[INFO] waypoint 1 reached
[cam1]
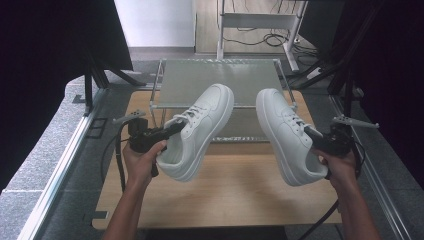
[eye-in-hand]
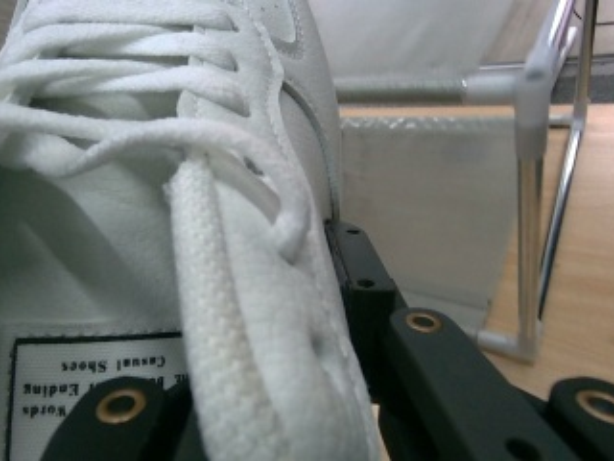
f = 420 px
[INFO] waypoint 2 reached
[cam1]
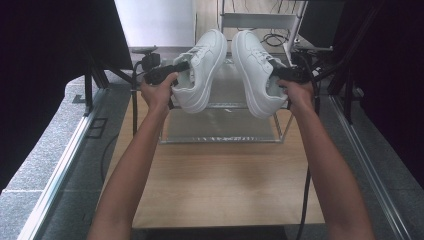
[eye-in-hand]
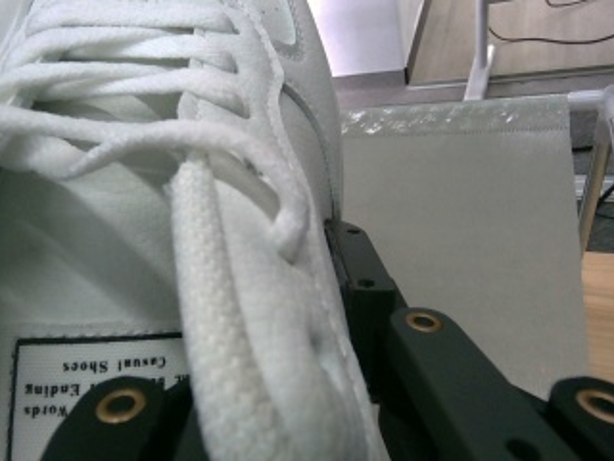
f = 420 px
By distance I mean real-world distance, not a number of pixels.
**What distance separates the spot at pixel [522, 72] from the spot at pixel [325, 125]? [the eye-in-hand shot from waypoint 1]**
The distance separating the spot at pixel [522, 72] and the spot at pixel [325, 125] is roughly 8.6 cm.

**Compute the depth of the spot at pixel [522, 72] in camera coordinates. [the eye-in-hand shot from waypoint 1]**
Relative to the camera, the spot at pixel [522, 72] sits at a depth of 16.0 cm.

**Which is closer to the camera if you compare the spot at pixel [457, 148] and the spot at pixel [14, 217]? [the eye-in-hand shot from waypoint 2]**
Of the spot at pixel [457, 148] and the spot at pixel [14, 217], nearest the camera position is the spot at pixel [14, 217].

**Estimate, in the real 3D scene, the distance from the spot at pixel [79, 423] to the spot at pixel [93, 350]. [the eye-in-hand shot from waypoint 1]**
The distance of the spot at pixel [79, 423] from the spot at pixel [93, 350] is about 3.9 cm.

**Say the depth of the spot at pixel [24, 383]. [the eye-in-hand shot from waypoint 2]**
From the lens, the spot at pixel [24, 383] is about 8.3 cm away.

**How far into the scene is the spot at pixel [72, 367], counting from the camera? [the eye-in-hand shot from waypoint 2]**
From the lens, the spot at pixel [72, 367] is about 8.5 cm away.

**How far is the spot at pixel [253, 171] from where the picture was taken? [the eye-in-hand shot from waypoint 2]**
Measured from the camera, the spot at pixel [253, 171] is 7.8 cm away.

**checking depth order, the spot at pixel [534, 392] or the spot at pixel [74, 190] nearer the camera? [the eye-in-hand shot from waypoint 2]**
Measured from the camera, the closer of the spot at pixel [534, 392] and the spot at pixel [74, 190] is the spot at pixel [74, 190].

